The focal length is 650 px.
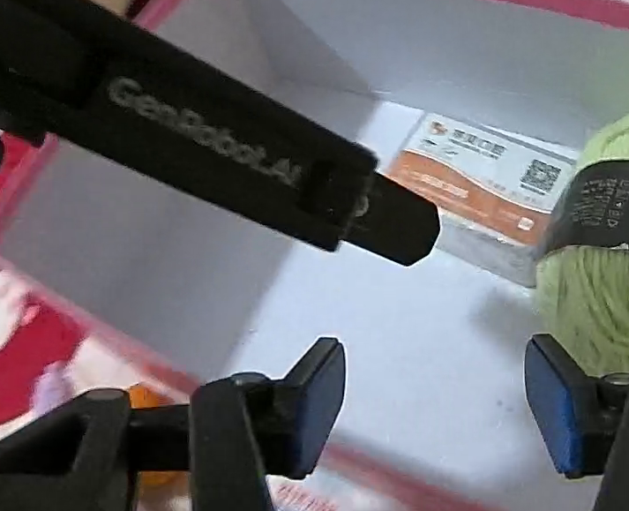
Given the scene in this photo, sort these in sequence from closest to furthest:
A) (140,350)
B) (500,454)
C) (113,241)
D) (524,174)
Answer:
(140,350) → (500,454) → (524,174) → (113,241)

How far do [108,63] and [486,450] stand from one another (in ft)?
0.766

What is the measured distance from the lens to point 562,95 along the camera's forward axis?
0.962 ft

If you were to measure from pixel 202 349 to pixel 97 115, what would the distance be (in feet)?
0.814

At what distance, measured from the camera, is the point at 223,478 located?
7.3cm

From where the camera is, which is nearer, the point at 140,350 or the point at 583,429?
the point at 583,429

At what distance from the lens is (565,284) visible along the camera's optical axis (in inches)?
9.27

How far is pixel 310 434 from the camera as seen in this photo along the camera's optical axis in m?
0.104

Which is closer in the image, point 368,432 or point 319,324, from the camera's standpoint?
point 368,432

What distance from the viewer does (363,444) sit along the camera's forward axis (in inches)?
11.23

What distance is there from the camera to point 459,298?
1.009 ft

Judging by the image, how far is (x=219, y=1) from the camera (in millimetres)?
343

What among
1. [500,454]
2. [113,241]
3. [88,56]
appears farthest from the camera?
[113,241]

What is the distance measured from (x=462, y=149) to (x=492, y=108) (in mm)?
42

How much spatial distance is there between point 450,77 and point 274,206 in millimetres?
242

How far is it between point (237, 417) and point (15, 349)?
322 millimetres

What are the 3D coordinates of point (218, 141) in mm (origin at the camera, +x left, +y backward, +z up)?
(16, -104, 18)

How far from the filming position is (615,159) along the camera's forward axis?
243mm

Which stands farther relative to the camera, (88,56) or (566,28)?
(566,28)

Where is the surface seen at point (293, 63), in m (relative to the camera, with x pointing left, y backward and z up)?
(0.015, -0.392, 0.116)

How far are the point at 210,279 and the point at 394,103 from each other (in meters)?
0.146

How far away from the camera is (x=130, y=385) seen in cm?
33.3

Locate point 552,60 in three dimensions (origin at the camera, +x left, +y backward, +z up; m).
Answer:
(-0.108, -0.279, 0.090)
